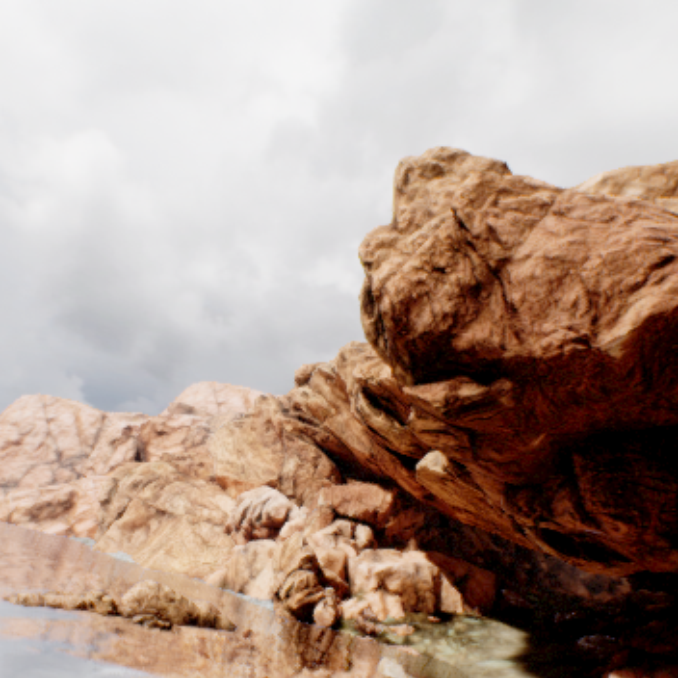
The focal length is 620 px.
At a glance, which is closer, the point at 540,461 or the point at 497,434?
the point at 497,434

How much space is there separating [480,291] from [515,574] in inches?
1944

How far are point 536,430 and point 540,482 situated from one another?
6.47 metres

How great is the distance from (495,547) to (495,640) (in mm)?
22475

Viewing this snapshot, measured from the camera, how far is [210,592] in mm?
63783

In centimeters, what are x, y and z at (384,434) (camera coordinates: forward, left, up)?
(6499, -447, -1039)

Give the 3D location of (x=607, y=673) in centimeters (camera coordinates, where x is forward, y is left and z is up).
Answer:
(4184, -1822, -2306)

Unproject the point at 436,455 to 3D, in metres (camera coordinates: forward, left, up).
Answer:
(60.88, -9.22, -11.78)

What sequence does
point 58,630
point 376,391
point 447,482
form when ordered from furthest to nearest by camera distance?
point 376,391 > point 447,482 > point 58,630

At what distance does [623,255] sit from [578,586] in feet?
190

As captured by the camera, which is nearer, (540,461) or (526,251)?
(526,251)

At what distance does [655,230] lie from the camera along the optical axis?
37.3 m

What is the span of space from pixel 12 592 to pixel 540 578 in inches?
2557

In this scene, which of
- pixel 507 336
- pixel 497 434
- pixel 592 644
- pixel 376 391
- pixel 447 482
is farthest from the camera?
pixel 376 391

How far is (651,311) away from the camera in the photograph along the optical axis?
3427cm

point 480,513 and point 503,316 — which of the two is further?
point 480,513

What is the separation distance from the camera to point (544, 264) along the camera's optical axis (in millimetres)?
37278

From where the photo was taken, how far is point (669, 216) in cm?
3835

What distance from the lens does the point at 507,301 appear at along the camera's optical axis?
125 feet

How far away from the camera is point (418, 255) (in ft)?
136

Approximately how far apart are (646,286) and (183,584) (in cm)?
5414

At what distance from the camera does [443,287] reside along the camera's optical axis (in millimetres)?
40057

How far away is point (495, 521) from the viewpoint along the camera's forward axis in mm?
59236
